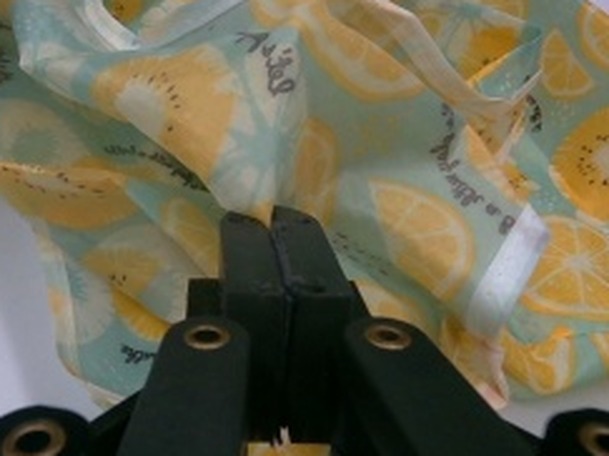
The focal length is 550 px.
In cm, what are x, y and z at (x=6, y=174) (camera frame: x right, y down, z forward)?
(-8.8, -1.6, 14.9)

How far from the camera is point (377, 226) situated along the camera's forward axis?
0.130 m

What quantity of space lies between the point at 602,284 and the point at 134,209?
15.4 cm

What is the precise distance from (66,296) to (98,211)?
3.2 centimetres

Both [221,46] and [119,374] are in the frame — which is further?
[119,374]

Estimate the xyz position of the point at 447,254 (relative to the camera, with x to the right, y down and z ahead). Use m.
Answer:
(0.030, 0.006, 0.123)

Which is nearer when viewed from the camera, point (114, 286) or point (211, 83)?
point (211, 83)

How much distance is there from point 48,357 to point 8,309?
0.023 metres

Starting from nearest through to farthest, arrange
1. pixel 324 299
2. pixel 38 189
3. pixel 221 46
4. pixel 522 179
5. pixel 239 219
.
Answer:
pixel 324 299, pixel 239 219, pixel 221 46, pixel 38 189, pixel 522 179

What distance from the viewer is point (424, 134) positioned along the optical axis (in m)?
0.137

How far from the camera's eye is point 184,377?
0.061 metres

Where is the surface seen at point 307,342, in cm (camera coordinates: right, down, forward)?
(0.0, 1.6, 7.7)

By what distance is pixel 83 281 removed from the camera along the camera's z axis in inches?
6.78

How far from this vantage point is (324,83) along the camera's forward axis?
123mm

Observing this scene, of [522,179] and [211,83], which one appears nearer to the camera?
[211,83]

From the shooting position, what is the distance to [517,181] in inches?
9.25

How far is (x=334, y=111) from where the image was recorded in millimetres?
127

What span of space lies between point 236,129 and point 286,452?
7.6 centimetres

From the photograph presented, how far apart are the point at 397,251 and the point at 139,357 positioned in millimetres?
88

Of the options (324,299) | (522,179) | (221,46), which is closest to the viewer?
(324,299)

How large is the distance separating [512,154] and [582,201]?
0.110ft

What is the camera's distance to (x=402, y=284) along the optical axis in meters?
0.135

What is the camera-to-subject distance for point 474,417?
0.060 metres
